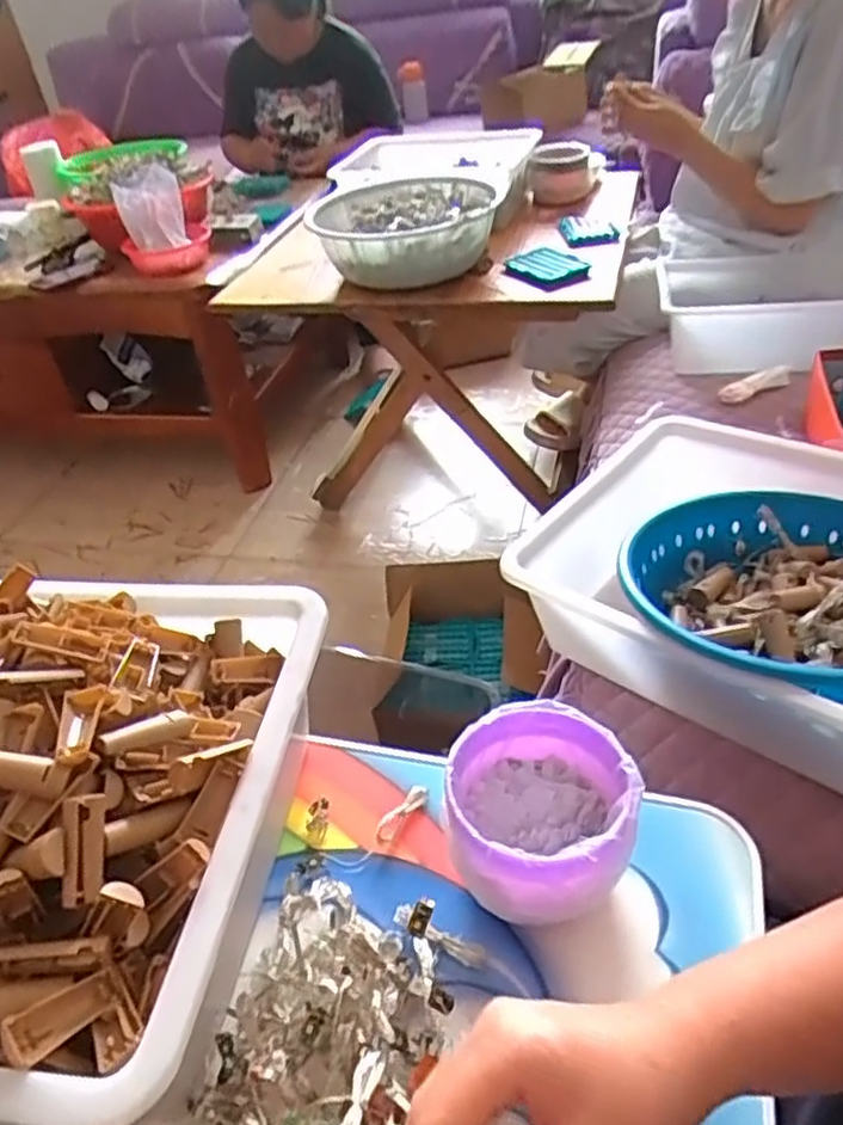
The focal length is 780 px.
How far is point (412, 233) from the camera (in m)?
1.285
